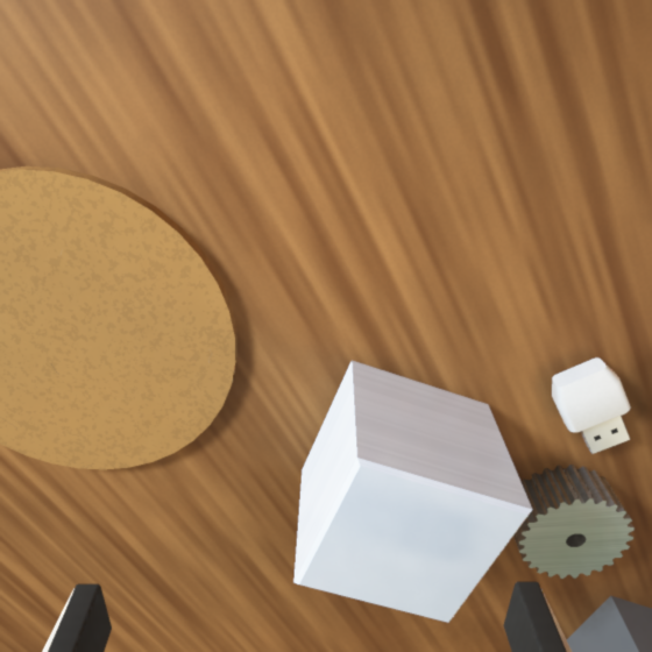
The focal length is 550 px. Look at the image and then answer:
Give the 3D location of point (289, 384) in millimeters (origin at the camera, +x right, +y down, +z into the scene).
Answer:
(-11, 18, 169)

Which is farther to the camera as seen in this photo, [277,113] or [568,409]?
[568,409]

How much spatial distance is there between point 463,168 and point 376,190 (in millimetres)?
22

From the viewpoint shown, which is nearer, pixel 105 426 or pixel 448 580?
pixel 448 580

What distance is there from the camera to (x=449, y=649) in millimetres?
228

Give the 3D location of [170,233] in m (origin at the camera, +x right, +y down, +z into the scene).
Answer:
(-0.040, -0.024, 0.143)

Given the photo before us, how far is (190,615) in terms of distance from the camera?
22.1 cm

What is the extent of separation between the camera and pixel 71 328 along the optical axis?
0.513 feet

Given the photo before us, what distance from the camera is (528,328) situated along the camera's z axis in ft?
0.522

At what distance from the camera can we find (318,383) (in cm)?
16.9

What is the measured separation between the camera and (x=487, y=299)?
0.155 metres

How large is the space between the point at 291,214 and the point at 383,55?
0.044 m

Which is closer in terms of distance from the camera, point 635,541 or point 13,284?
point 13,284

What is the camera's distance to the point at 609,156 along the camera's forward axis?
13.7cm

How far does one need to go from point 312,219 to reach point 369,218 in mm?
15

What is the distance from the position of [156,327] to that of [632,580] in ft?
0.644

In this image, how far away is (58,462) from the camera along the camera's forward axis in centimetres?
17.9
